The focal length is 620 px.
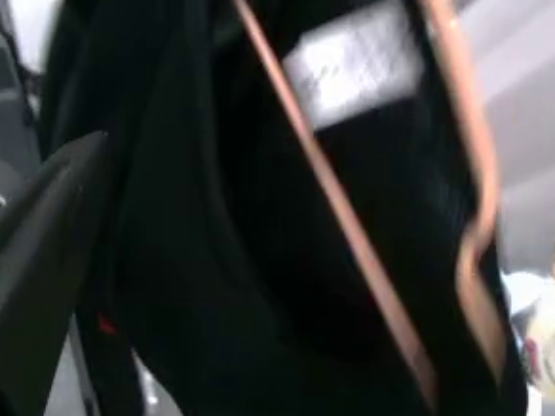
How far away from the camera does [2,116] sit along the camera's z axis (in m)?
0.361

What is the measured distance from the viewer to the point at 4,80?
0.363 meters

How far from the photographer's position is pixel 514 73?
109.3cm

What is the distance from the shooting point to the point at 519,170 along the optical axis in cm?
114.9

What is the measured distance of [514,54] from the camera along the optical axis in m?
1.086

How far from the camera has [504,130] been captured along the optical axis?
3.759 ft
